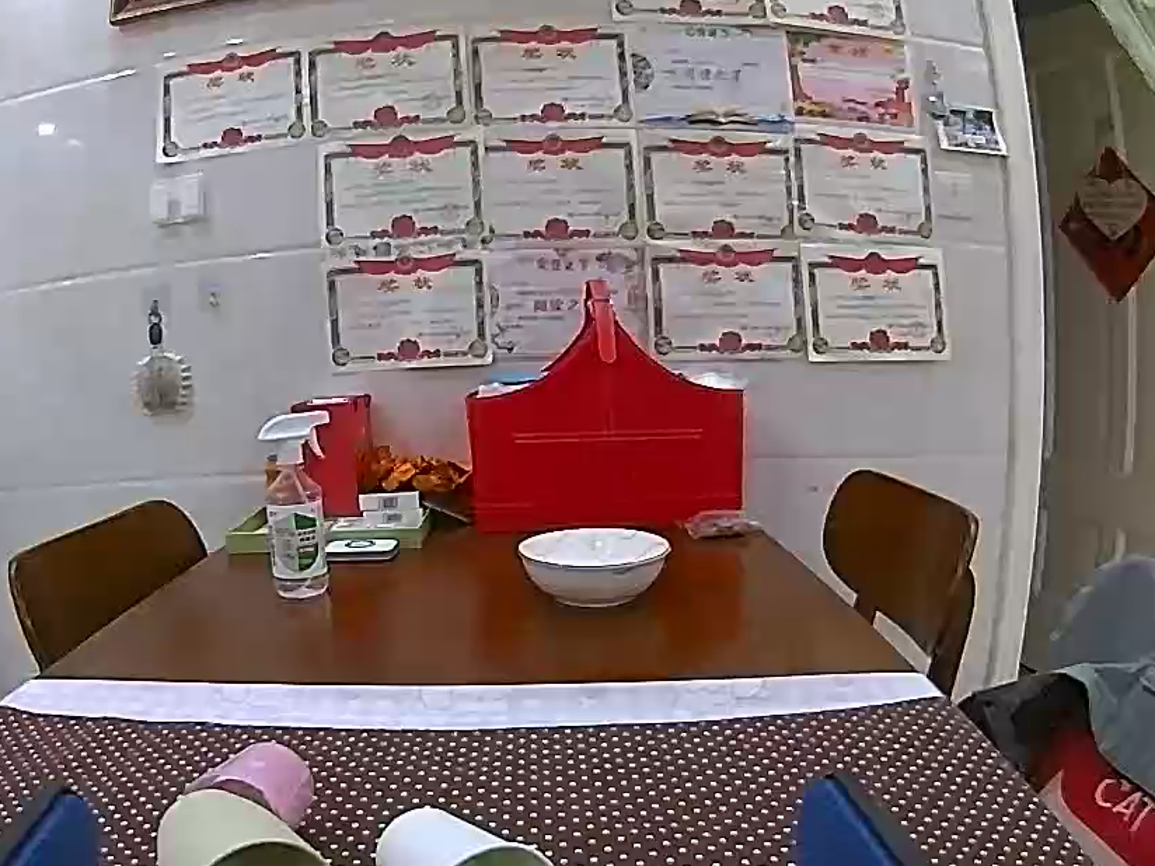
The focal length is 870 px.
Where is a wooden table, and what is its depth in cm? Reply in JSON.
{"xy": [474, 631], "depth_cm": 88.3}
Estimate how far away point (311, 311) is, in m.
1.47
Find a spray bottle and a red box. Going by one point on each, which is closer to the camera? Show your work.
Spray bottle: at (295, 512), depth ≈ 102.1 cm
Red box: at (607, 456), depth ≈ 128.9 cm
Compare the depths: 102.1 < 128.9
Answer: spray bottle
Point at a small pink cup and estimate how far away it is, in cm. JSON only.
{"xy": [264, 778], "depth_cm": 48.5}
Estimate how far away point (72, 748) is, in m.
0.64
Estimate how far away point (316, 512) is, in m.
1.03
